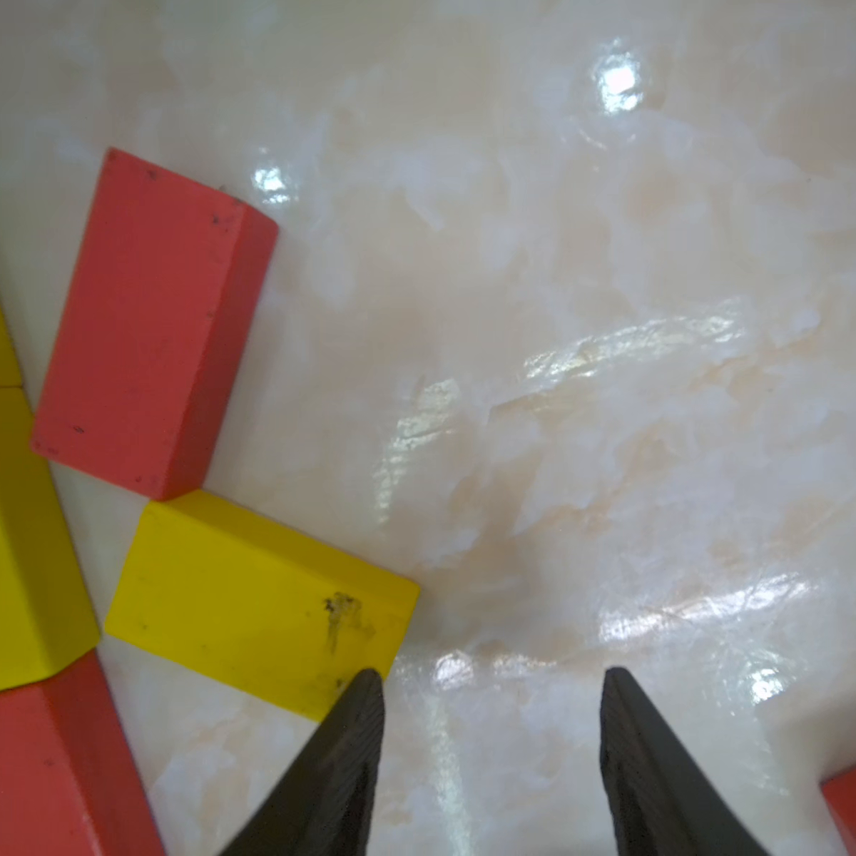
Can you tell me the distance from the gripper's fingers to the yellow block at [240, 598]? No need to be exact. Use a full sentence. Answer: Right now, the yellow block at [240, 598] is 6cm from the gripper tips.
